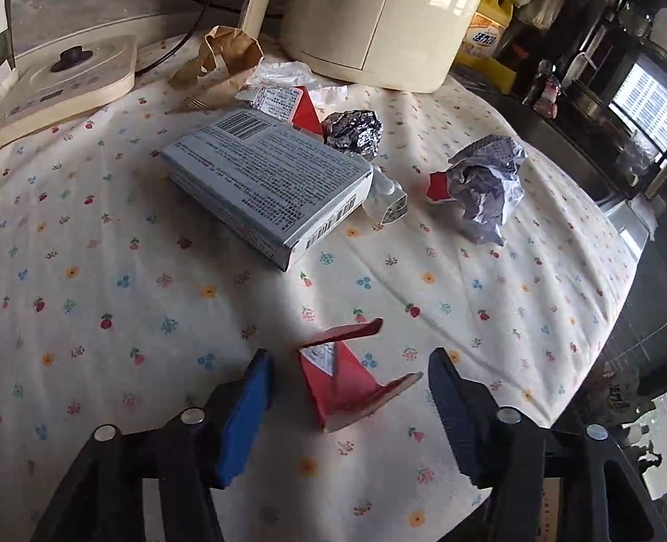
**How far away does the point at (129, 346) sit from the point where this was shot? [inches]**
4.5 inches

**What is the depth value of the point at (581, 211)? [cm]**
27.9 centimeters

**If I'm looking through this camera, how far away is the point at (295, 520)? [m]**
0.088 meters

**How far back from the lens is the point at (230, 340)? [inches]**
5.0 inches

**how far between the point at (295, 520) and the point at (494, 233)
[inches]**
7.5 inches

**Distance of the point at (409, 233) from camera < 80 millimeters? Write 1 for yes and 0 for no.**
0

